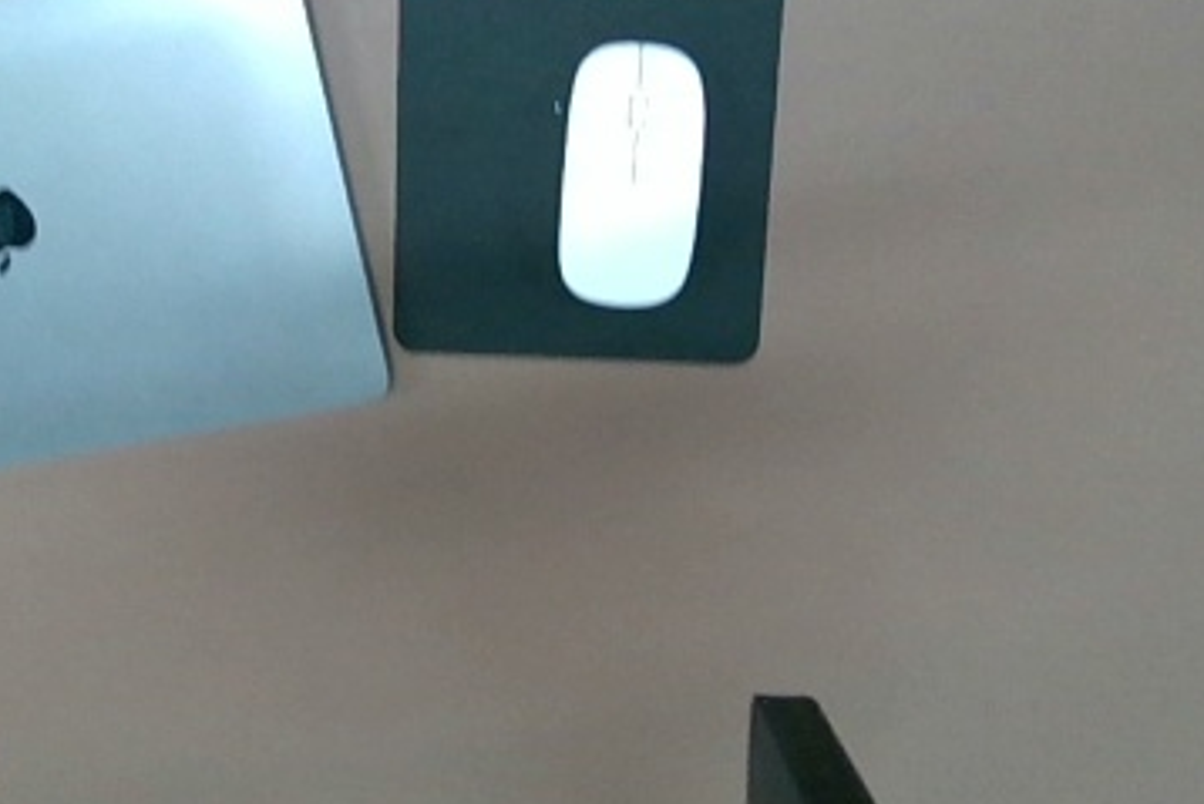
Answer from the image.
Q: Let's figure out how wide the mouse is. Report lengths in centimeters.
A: 5.9
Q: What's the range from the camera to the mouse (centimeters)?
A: 56.3
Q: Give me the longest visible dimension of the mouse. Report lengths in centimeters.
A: 11.7
